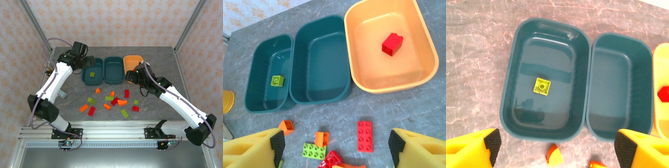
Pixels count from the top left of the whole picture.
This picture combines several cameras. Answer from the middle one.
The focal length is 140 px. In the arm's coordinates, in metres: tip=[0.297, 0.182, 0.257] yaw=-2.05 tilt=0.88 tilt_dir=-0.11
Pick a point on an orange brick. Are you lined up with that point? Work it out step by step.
Orange brick: pixel (321, 138)
Going straight down, the gripper lands at: (379, 133)
Error right in the image ≈ -0.127 m
Error up in the image ≈ -0.011 m
Image right, in the arm's axes = (cos(yaw), sin(yaw)) = (cos(-2.05), sin(-2.05)) = (-0.461, -0.887)
Image up, in the arm's axes = (-sin(yaw), cos(yaw)) = (0.887, -0.461)
Move = error right × image right + error up × image up = -0.127 × (-0.461, -0.887) + (-0.011) × (0.887, -0.461) = (0.049, 0.118) m
Goal = tip + move = (0.297, 0.182) + (0.049, 0.118) = (0.346, 0.300) m
Length of the move = √(0.049² + 0.118²) = 0.128 m
Lined up (within 0.02 m)? 0.128 ≥ 0.02, so no
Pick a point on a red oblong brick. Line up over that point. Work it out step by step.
Red oblong brick: pixel (364, 136)
Going straight down, the gripper lands at: (379, 133)
Error right in the image ≈ -0.029 m
Error up in the image ≈ -0.006 m
Image right, in the arm's axes = (cos(yaw), sin(yaw)) = (cos(-2.05), sin(-2.05)) = (-0.461, -0.887)
Image up, in the arm's axes = (-sin(yaw), cos(yaw)) = (0.887, -0.461)
Move = error right × image right + error up × image up = -0.029 × (-0.461, -0.887) + (-0.006) × (0.887, -0.461) = (0.008, 0.028) m
Goal = tip + move = (0.297, 0.182) + (0.008, 0.028) = (0.305, 0.210) m
Length of the move = √(0.008² + 0.028²) = 0.029 m
Lined up before moving (within 0.02 m)? 0.029 ≥ 0.02, so no
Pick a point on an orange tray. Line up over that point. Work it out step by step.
Orange tray: pixel (404, 70)
Going straight down, the gripper lands at: (379, 133)
Error right in the image ≈ 0.072 m
Error up in the image ≈ 0.139 m
Image right, in the arm's axes = (cos(yaw), sin(yaw)) = (cos(-2.05), sin(-2.05)) = (-0.461, -0.887)
Image up, in the arm's axes = (-sin(yaw), cos(yaw)) = (0.887, -0.461)
Move = error right × image right + error up × image up = 0.072 × (-0.461, -0.887) + 0.139 × (0.887, -0.461) = (0.090, -0.128) m
Goal = tip + move = (0.297, 0.182) + (0.090, -0.128) = (0.387, 0.054) m
Length of the move = √(0.090² + (-0.128)²) = 0.156 m
Lined up before moving (within 0.02 m)? 0.156 ≥ 0.02, so no
